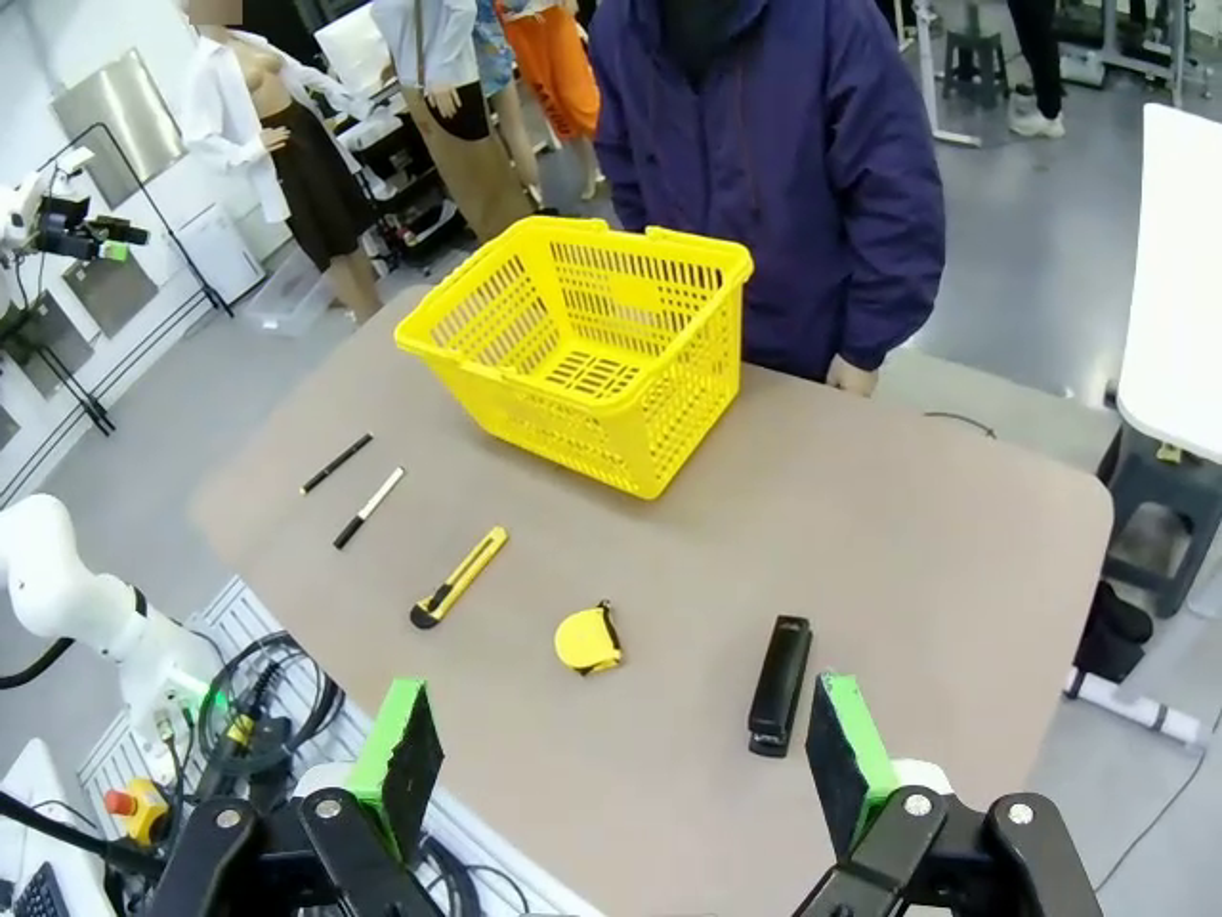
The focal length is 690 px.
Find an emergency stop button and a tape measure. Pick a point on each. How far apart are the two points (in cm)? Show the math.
Emergency stop button: at (132, 805), depth ≈ 73.5 cm
Tape measure: at (590, 639), depth ≈ 63.6 cm
Difference in the image plane ≈ 72.9 cm
Depth difference = 73.5 − 63.6 = 9.9 cm
Total distance = √(difference in the image plane² + depth difference²) = √(72.9² + 9.9²) = 73.6 cm
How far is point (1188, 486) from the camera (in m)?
1.047
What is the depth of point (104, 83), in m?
2.676
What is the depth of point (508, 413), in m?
0.763
